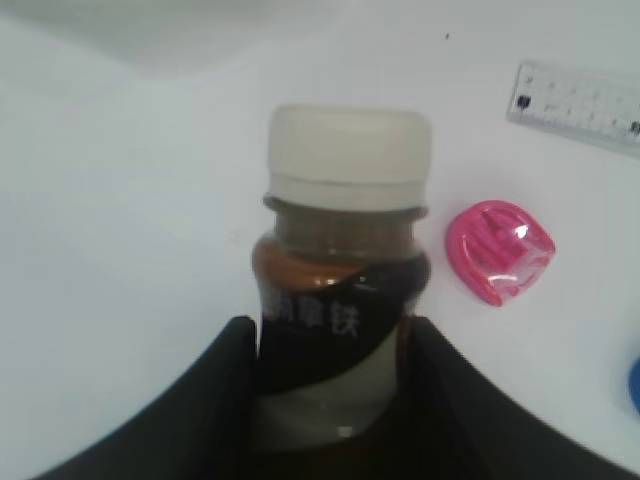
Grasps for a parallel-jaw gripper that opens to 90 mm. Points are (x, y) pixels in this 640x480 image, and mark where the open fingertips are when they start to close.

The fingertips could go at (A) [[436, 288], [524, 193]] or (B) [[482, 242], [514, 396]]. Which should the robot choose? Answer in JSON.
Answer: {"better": "A", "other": "finger_hits_object"}

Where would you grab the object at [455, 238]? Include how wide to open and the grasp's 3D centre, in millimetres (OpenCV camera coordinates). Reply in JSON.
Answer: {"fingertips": [[472, 181], [509, 328]], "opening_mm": 66, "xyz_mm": [74, 13, 215]}

